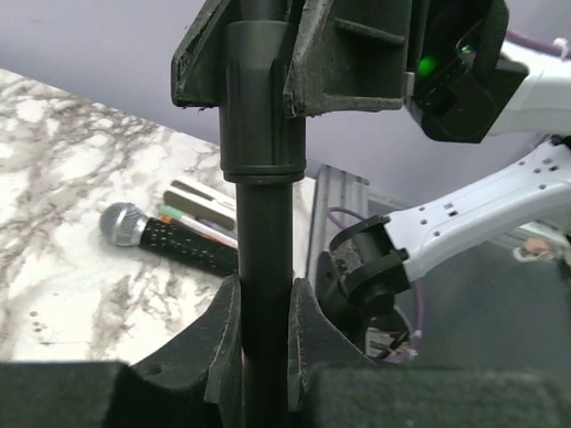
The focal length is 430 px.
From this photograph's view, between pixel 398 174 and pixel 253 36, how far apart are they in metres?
0.675

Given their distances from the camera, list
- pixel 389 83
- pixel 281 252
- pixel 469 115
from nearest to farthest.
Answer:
pixel 281 252
pixel 389 83
pixel 469 115

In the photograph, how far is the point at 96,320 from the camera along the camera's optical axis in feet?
1.446

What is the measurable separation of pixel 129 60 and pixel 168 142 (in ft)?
0.452

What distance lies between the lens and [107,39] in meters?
0.655

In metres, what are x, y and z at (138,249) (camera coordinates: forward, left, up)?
(0.519, 0.176, -0.043)

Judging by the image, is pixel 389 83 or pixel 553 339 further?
pixel 553 339

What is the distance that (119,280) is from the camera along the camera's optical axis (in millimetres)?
481

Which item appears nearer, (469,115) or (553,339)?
(469,115)

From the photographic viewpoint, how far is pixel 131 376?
0.133ft

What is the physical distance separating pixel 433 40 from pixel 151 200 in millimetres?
427

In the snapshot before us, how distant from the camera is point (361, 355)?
0.263 ft

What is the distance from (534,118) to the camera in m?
0.320

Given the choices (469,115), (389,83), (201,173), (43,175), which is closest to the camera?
(389,83)

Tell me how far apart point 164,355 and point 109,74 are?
0.704m

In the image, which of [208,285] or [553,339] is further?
[553,339]

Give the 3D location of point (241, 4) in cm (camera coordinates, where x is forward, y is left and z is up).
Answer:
(12.3, 1.2, 5.8)

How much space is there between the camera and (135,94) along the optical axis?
2.319 ft

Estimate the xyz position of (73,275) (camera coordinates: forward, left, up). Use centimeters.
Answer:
(46.7, 23.0, -6.7)

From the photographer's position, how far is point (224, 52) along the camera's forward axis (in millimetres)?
125

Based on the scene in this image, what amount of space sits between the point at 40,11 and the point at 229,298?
2.299ft

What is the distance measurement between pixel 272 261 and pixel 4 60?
2.509 feet

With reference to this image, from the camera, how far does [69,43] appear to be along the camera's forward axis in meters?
0.667
